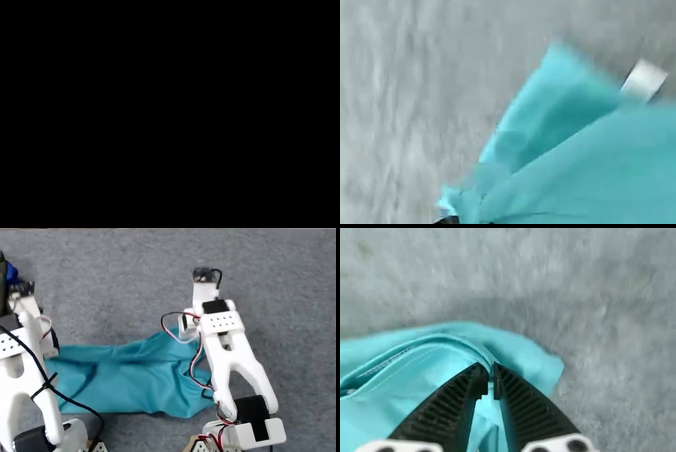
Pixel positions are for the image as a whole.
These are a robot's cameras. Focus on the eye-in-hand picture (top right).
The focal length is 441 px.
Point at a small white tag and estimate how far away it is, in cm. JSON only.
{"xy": [643, 81], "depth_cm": 18.3}
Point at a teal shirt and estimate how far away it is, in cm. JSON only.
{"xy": [651, 192], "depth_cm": 16.2}
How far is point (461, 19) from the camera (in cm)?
18.2
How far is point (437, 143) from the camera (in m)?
0.20
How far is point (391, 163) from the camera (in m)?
0.20
